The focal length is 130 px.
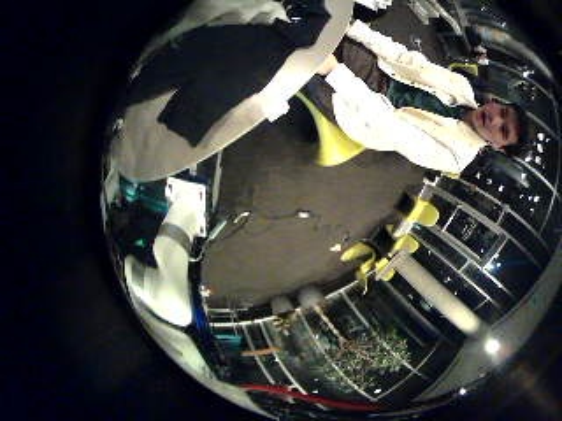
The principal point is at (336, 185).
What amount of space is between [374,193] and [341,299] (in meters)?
3.306

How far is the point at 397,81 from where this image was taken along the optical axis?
1.555 ft

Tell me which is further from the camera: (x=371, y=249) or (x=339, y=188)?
(x=371, y=249)

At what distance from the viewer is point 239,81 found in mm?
166

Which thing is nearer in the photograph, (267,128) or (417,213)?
(267,128)

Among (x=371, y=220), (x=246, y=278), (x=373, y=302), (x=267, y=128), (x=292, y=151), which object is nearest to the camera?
(x=267, y=128)

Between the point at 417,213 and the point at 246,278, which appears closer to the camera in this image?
the point at 246,278

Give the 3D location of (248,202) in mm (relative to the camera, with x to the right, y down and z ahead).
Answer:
(-755, 145, 984)

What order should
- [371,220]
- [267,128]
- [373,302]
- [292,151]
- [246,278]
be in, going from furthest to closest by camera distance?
[373,302]
[371,220]
[246,278]
[292,151]
[267,128]

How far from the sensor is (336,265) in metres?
2.369

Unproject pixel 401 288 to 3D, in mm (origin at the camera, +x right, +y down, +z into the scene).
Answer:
(2291, 3706, 3662)

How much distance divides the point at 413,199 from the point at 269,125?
248.9cm

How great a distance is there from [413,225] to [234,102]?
3972 millimetres

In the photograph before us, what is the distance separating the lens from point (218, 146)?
197 millimetres

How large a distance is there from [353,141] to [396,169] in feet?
4.663

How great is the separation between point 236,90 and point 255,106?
5.2 centimetres

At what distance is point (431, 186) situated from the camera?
111.65 inches

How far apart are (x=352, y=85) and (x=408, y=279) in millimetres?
3844

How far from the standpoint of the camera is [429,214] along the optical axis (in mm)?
2256

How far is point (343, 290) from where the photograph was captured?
2.850 m

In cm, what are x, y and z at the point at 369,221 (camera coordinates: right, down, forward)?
(55.8, 63.2, 220.8)

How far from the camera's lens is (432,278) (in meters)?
2.290

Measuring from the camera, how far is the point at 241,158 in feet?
2.677
